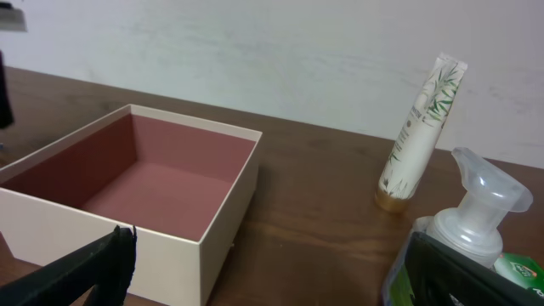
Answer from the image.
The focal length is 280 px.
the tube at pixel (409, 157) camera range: 0.335 meters
